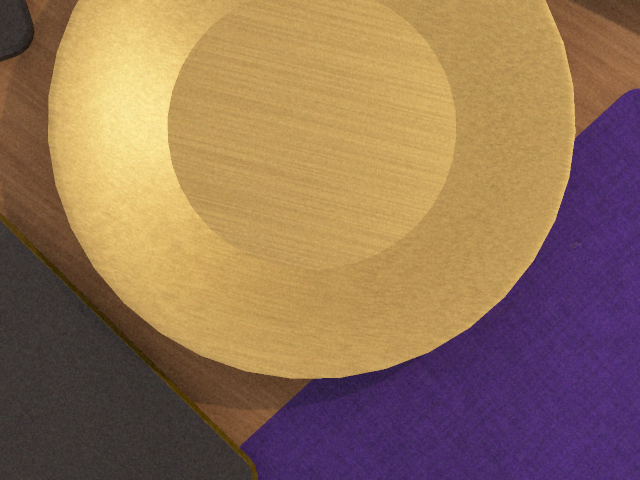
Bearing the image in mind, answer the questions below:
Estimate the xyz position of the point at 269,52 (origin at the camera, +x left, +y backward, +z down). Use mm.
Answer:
(20, -528, -75)

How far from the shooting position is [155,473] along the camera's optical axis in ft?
1.65

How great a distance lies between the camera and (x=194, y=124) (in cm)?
52.4

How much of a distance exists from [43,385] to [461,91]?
20.0cm

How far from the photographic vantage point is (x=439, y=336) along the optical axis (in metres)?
0.49

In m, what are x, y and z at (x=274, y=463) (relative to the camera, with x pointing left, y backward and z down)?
(0.018, -0.511, 0.087)

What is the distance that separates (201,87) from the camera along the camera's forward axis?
526 millimetres

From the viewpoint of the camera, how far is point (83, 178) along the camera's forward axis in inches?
19.87

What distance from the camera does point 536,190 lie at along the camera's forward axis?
504 millimetres

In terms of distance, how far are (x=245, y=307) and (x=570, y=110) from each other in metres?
0.14

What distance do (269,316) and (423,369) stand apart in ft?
0.21

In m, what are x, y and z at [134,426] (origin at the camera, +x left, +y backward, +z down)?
(0.071, -0.505, 0.071)

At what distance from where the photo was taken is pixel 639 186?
0.53 meters

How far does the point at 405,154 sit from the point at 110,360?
0.462ft

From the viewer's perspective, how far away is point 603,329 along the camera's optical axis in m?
0.52

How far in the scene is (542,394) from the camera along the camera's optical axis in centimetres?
51.4

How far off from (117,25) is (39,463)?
6.77 inches

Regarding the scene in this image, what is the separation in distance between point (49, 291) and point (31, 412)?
47 mm
